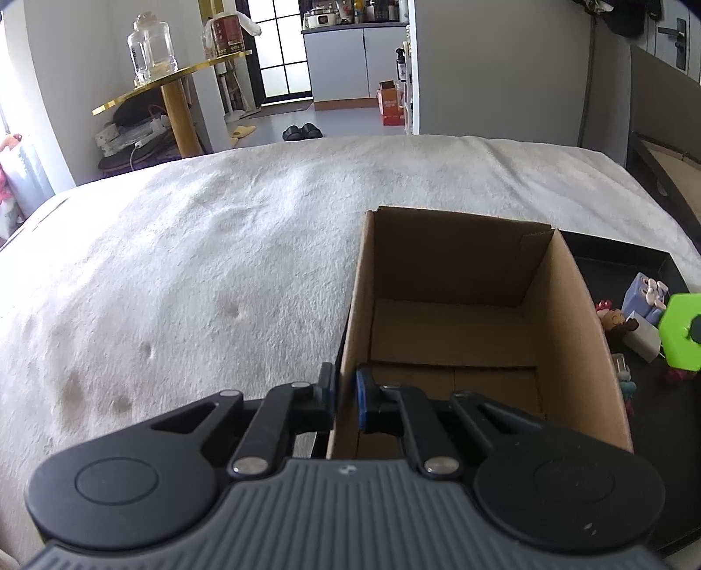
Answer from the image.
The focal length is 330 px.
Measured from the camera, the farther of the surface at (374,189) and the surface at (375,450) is the surface at (374,189).
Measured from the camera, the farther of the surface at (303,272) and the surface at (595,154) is the surface at (595,154).
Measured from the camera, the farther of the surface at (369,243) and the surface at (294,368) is the surface at (294,368).
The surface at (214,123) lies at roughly 150.0 centimeters from the camera.
